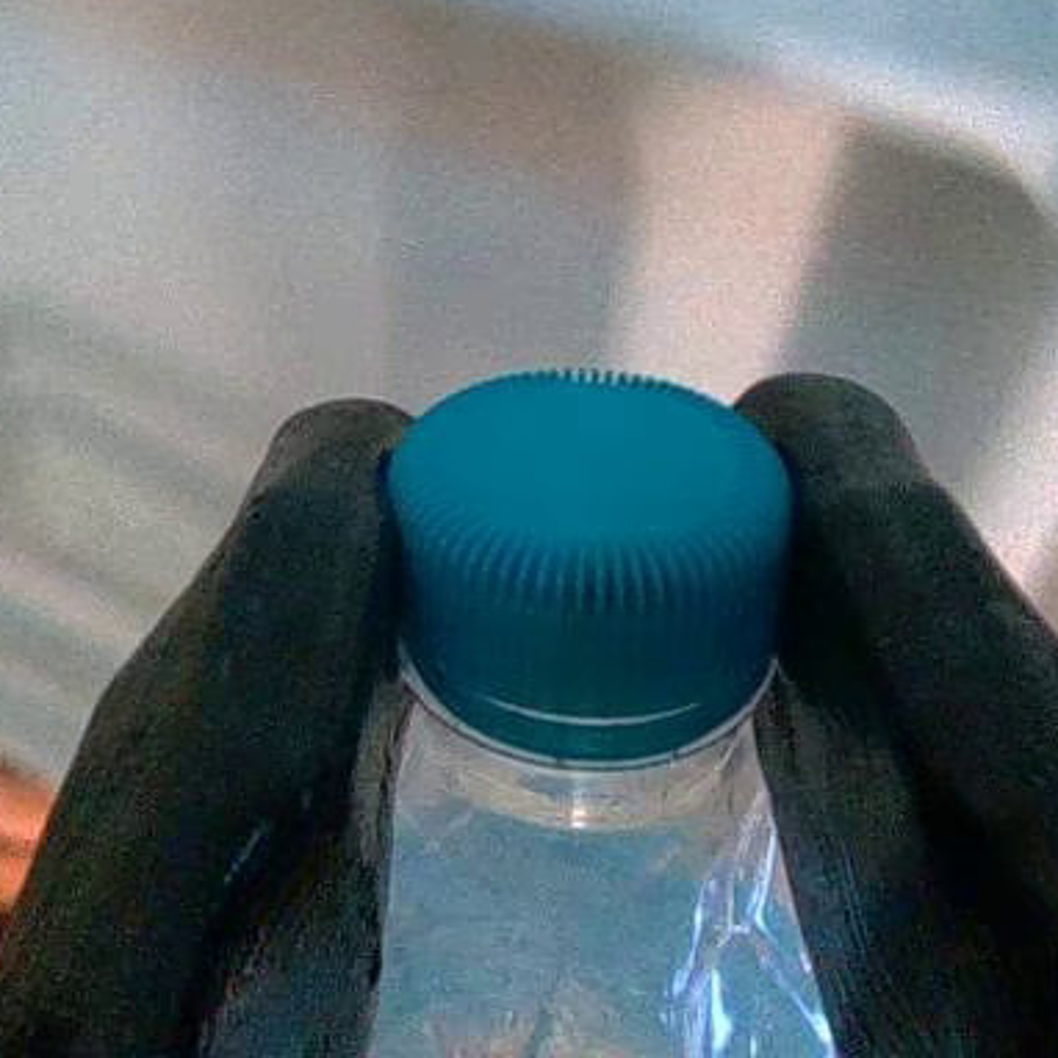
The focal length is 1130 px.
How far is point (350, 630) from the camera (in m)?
0.066
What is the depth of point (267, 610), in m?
0.067
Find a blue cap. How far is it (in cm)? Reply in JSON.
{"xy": [591, 519], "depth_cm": 7.4}
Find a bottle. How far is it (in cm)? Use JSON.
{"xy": [585, 898], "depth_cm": 9.1}
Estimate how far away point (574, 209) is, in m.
0.275
